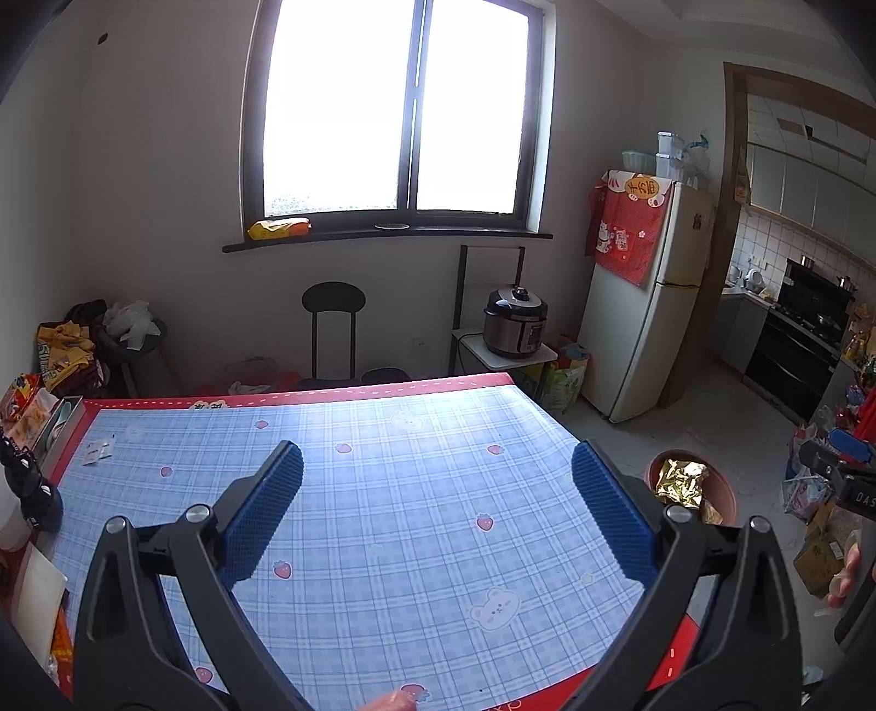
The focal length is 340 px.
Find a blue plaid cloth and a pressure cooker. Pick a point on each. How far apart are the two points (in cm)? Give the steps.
Blue plaid cloth: at (439, 554), depth ≈ 39.9 cm
Pressure cooker: at (515, 322), depth ≈ 137.7 cm
Gap across the image ≈ 50.7 cm
Depth gap = 137.7 − 39.9 = 97.8 cm
Distance = √(gap across the image² + depth gap²) = √(50.7² + 97.8²) = 110.2 cm
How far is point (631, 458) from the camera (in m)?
1.506
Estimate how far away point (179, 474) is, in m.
0.438
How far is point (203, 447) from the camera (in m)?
0.506
